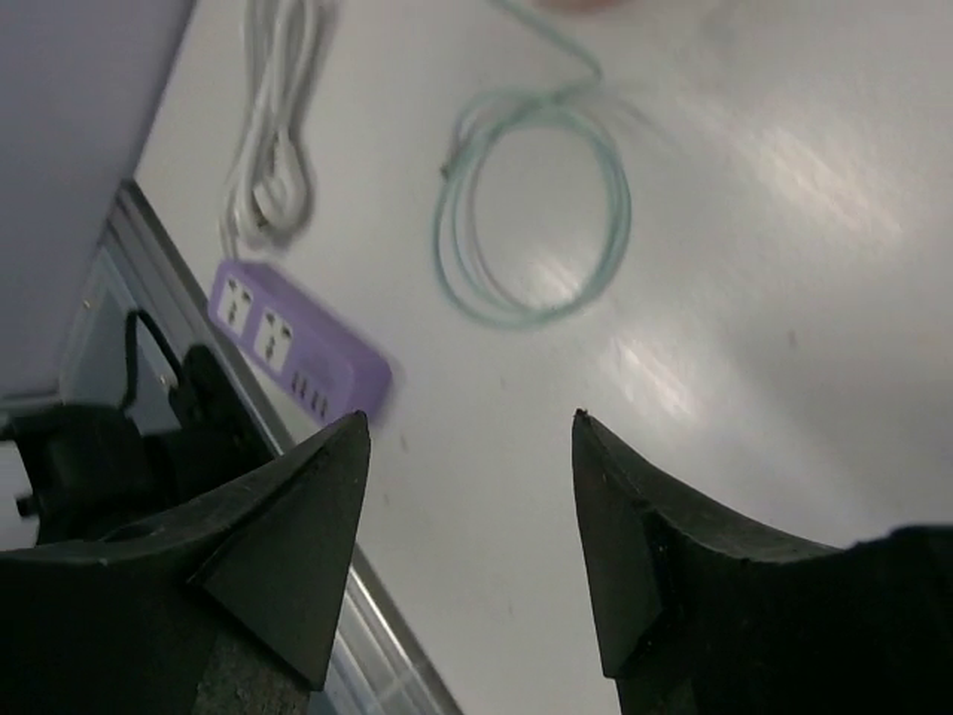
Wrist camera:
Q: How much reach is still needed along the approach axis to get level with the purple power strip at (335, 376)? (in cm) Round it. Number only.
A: 13
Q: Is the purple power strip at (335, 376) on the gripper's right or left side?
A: left
